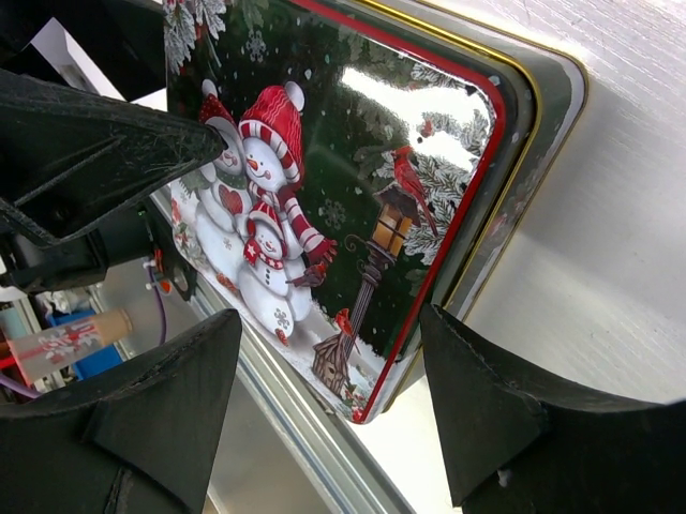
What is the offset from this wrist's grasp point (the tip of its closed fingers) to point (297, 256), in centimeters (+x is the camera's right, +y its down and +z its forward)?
(-1.5, -2.1, 3.3)

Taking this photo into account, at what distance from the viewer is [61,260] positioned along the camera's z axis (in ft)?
1.38

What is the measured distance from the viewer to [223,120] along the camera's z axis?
191mm

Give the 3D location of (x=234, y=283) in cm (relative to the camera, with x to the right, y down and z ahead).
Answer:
(-6.1, 1.3, 23.4)

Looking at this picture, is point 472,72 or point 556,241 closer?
point 472,72

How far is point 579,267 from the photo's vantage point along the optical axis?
159mm

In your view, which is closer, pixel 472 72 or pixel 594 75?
pixel 472 72

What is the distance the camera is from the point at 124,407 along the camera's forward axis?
72 mm

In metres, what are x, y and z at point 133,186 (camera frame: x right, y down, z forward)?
(-0.090, -0.031, 0.180)

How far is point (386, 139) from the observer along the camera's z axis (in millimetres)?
130

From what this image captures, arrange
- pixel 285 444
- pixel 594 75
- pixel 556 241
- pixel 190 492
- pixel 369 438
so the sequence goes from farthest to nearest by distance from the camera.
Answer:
pixel 285 444
pixel 369 438
pixel 556 241
pixel 594 75
pixel 190 492

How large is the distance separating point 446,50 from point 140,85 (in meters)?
0.20

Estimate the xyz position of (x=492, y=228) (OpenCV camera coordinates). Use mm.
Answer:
(48, -10, 139)

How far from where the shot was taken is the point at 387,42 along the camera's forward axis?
120 millimetres

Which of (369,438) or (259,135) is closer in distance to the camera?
(259,135)

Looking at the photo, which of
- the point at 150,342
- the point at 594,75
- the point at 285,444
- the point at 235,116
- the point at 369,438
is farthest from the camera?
the point at 150,342

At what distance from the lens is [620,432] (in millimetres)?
45

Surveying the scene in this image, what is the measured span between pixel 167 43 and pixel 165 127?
2.71 inches

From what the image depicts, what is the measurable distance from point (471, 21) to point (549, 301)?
113 mm

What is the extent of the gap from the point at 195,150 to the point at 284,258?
59 millimetres

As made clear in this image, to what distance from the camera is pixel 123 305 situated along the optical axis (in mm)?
806

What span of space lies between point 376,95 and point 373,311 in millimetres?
75

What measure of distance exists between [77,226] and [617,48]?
21.5 cm

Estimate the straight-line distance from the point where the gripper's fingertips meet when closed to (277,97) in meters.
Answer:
0.08

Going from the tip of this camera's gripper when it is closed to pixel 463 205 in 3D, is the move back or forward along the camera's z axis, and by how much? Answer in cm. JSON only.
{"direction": "back", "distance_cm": 3.1}

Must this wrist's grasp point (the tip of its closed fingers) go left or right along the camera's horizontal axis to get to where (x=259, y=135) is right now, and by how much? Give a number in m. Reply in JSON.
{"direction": "left", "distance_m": 0.030}

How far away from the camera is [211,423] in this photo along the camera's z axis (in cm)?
11.6
